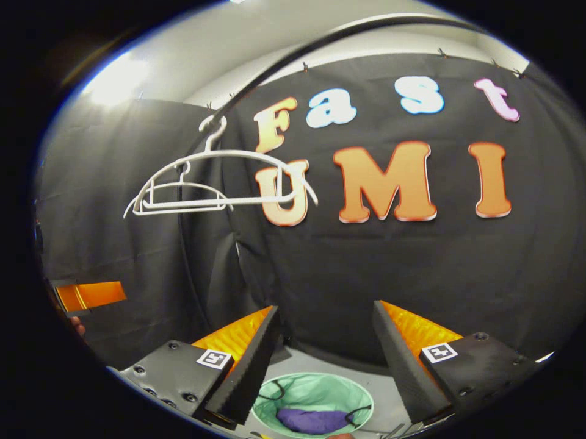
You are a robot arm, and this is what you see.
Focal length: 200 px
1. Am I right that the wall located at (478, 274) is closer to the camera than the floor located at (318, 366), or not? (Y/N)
Y.
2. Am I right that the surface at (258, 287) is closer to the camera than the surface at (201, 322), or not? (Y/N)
N.
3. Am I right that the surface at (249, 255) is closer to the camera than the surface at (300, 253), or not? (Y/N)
N.
